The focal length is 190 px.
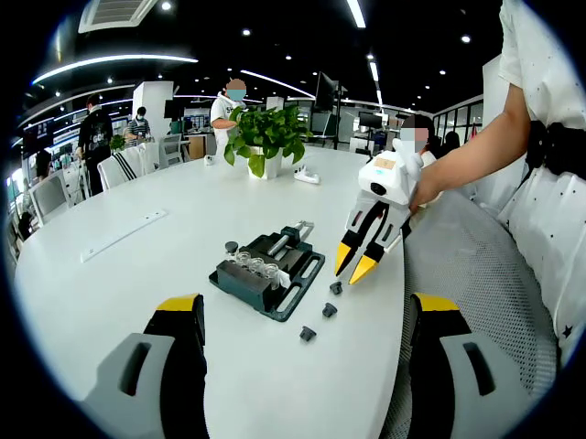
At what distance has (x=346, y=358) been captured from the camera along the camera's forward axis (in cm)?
17.2

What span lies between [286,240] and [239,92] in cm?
154.8

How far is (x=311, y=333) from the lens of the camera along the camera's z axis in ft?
0.64

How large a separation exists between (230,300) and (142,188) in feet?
2.38

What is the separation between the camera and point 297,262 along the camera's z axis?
0.955ft

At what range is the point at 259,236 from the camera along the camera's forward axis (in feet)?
1.24

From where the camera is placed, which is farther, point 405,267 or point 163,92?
point 163,92

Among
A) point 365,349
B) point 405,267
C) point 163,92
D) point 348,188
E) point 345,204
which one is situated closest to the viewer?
point 365,349

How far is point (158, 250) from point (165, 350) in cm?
35.3

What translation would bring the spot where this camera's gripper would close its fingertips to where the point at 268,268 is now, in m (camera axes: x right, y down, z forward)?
(-0.046, 0.009, 0.121)

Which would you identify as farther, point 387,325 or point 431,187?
point 431,187

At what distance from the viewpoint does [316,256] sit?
1.106ft

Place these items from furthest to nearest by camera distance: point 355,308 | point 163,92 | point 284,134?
point 163,92, point 284,134, point 355,308

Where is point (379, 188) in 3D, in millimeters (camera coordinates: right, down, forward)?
(98, -33, 229)

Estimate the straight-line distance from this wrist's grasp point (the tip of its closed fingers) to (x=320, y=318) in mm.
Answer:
137

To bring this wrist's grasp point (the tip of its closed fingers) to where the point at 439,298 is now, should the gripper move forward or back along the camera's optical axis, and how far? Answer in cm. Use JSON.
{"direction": "back", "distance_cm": 3.5}

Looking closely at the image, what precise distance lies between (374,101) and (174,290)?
615.7cm

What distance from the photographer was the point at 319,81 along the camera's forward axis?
147.7 centimetres

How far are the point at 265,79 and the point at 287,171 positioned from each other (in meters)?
5.09

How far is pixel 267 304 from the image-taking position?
8.85 inches

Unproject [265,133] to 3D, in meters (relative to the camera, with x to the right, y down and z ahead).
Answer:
(-0.133, -0.297, 0.645)

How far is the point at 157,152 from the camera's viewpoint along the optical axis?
2.860ft

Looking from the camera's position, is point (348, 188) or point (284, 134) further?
point (348, 188)

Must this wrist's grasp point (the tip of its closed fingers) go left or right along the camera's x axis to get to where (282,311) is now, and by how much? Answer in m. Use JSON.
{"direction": "left", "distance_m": 0.029}

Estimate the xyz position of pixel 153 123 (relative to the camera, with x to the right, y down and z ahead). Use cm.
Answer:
(-403.7, -248.3, 364.3)

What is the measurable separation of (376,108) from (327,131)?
431.1 cm

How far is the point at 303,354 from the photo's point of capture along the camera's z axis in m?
0.18
